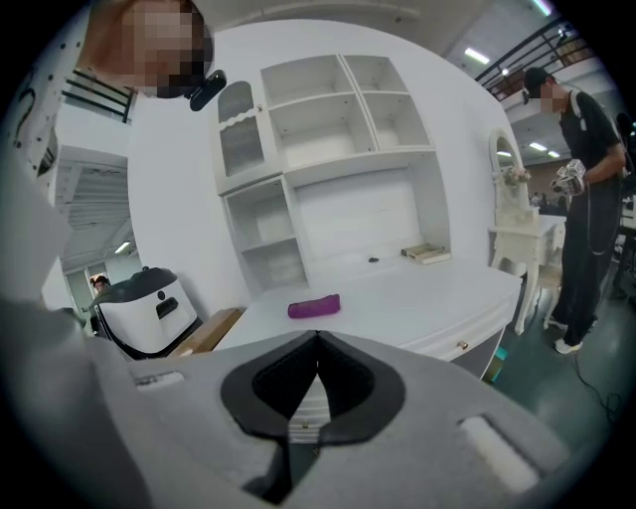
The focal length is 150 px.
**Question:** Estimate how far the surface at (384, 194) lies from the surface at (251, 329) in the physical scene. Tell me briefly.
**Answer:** Around 89.1 centimetres.

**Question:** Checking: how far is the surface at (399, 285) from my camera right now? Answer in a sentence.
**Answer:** It's roughly 49.1 centimetres from the lens.

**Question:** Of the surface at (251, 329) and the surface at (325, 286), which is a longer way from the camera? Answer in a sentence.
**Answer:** My answer is the surface at (325, 286).

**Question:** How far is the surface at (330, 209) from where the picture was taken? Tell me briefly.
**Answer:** About 79.5 centimetres from the camera.

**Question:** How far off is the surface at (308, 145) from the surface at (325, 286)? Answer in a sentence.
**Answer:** That's roughly 74.4 centimetres.

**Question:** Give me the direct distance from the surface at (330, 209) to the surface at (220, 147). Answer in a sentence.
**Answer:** My estimate is 61.0 centimetres.

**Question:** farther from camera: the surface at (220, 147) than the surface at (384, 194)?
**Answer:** No

